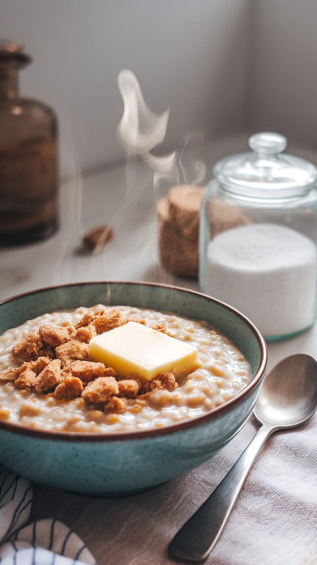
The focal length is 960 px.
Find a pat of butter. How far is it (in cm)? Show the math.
Location: (141, 351)
Endpoints: (89, 344), (197, 358)
Apparent span = √((197 - 89)² + (358 - 344)²) = 109 px
True span ≈ 5.8 cm
Distance from the camera = focal length · true span / apparent span = 960 · 5.8 / 109 = 51.1 cm
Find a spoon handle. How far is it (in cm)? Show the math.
Location: (215, 508)
Endpoints: (182, 559), (269, 426)
Apparent span = √((269 - 182)² + (559 - 426)²) = 159 px
True span ≈ 7.9 cm
Distance from the camera = focal length · true span / apparent span = 960 · 7.9 / 159 = 47.7 cm
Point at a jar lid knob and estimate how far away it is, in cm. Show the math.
Location: (267, 143)
Endpoints: (248, 144), (286, 143)
Apparent span = √((286 - 248)² + (144 - 143)²) = 38 px
True span ≈ 2.7 cm
Distance from the camera = focal length · true span / apparent span = 960 · 2.7 / 38 = 68.2 cm
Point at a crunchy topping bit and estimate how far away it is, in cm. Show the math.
Location: (90, 370)
Endpoints: (69, 369), (115, 372)
Apparent span = √((115 - 69)² + (372 - 369)²) = 46 px
True span ≈ 2.4 cm
Distance from the camera = focal length · true span / apparent span = 960 · 2.4 / 46 = 50.1 cm
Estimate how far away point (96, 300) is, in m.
0.618
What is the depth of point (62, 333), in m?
0.540
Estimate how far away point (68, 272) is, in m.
0.788
